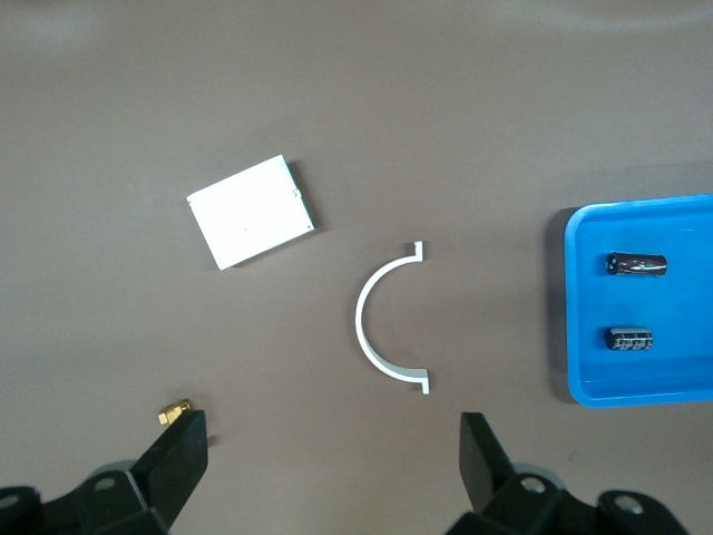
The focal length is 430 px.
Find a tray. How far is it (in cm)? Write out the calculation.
Pixel: (672, 305)
Edges: (638, 201), (638, 404)
Size in the image = 404 - 201 = 203 px
Physical size ≈ 26.1 cm
Depth = focal length * physical size / size in the image = 430 * 26.1 / 203 = 55.3 cm
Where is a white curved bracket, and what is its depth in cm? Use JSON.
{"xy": [404, 373], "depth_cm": 56.8}
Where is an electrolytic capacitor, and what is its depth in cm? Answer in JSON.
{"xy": [619, 262], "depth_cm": 54.2}
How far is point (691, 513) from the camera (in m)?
0.604
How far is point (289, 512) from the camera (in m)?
0.617
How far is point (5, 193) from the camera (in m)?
0.570
